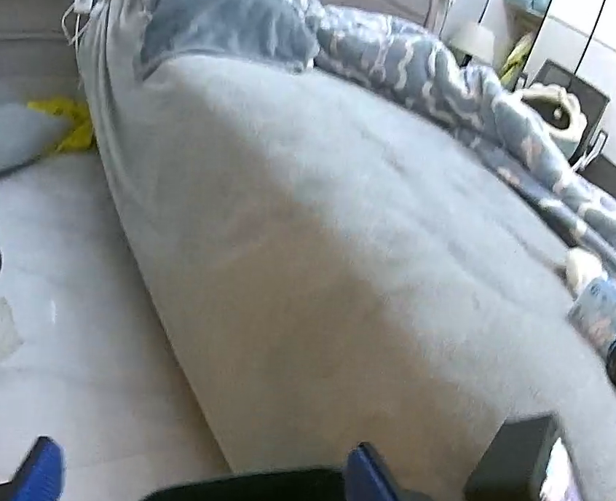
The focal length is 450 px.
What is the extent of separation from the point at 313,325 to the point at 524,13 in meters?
3.019

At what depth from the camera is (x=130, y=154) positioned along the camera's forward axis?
825 mm

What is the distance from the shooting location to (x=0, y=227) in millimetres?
817

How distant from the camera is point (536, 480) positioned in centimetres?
13.0

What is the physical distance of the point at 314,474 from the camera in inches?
13.40

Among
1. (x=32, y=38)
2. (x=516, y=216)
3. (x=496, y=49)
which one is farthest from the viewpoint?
(x=496, y=49)

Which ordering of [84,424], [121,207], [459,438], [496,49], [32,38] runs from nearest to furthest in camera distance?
[459,438] < [84,424] < [121,207] < [32,38] < [496,49]

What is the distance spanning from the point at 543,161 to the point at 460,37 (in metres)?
1.931

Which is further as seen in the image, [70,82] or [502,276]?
[70,82]

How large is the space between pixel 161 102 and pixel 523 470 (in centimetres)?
77.7

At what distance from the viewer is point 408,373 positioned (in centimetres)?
33.1

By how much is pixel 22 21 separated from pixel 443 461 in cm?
170.5

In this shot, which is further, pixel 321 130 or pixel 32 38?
pixel 32 38

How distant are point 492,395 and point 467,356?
0.037 metres

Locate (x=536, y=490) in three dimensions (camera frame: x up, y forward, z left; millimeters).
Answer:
(-76, 125, -85)

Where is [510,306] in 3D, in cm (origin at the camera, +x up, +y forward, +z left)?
(-4.2, 37.9, -18.7)

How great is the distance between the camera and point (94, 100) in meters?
1.026

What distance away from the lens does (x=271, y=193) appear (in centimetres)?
49.5

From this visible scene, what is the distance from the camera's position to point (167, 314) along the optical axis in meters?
0.647

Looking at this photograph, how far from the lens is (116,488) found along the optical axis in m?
0.499

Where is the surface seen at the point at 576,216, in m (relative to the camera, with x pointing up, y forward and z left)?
(0.082, 0.714, -0.496)

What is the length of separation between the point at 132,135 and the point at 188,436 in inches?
22.90

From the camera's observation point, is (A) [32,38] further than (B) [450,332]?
Yes
